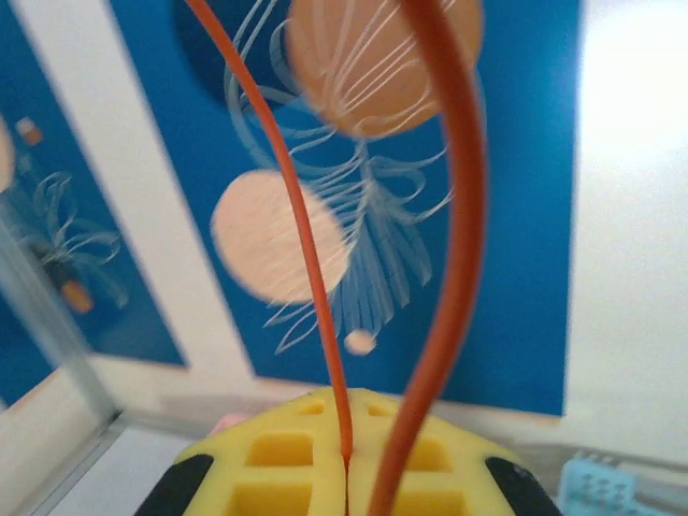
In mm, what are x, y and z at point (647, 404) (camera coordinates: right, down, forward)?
(309, 148, 422)

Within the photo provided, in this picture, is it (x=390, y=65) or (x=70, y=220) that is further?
(x=70, y=220)

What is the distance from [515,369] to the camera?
18.04 inches

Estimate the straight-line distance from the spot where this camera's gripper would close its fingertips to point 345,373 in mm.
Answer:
481

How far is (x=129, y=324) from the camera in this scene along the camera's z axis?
2.250ft

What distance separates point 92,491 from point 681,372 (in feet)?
2.66

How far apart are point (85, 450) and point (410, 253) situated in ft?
2.43

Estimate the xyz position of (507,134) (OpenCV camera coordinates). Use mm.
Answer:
(136, -101, 343)

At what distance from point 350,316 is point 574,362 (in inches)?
9.52

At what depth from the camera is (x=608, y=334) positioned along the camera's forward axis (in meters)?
0.40

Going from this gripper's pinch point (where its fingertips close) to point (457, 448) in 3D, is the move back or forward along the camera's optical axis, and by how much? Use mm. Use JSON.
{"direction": "back", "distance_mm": 28}

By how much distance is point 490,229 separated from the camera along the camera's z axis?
0.39 meters

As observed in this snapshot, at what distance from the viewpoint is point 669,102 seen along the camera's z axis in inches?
11.64

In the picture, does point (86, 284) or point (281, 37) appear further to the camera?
point (86, 284)

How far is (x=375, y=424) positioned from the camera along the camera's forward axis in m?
0.07

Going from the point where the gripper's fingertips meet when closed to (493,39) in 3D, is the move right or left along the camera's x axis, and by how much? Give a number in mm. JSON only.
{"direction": "right", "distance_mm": 113}

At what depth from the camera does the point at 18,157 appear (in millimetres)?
575

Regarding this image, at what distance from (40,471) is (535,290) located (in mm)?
860

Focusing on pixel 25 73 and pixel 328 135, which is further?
pixel 25 73

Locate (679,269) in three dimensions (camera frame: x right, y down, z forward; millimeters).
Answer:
(281, 9, 348)

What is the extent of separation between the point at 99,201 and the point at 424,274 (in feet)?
1.44

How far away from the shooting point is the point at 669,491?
425 millimetres

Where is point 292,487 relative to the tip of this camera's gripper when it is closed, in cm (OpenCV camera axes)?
(-0.8, -0.1, -3.5)

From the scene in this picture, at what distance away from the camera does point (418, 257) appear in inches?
16.96

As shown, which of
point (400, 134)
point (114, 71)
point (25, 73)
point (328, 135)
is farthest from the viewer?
point (25, 73)

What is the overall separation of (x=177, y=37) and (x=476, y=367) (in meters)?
0.46

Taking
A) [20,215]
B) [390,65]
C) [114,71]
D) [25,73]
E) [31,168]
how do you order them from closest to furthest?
[390,65], [114,71], [25,73], [31,168], [20,215]
